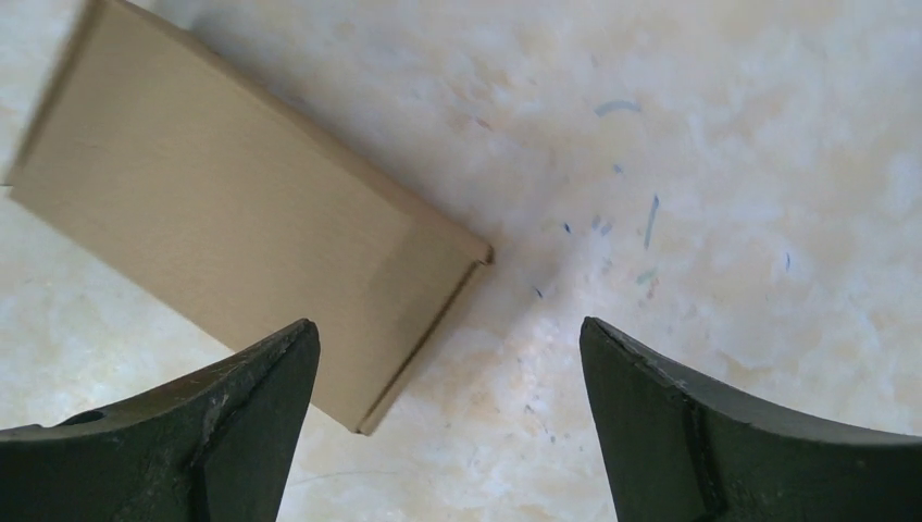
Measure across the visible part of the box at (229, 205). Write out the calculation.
True span ~ 17.7 cm
Opposite edges: (50, 81), (425, 340)
Span in the image = sqrt((425 - 50)**2 + (340 - 81)**2) = 456 px
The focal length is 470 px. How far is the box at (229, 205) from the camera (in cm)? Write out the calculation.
Distance from the camera = focal length * true span / span in the image = 470 * 17.7 / 456 = 18.2 cm
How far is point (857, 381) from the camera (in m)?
0.224
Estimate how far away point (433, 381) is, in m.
0.243
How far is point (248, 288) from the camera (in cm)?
18.7
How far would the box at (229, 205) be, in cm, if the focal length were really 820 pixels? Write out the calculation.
Distance from the camera = focal length * true span / span in the image = 820 * 17.7 / 456 = 31.8 cm
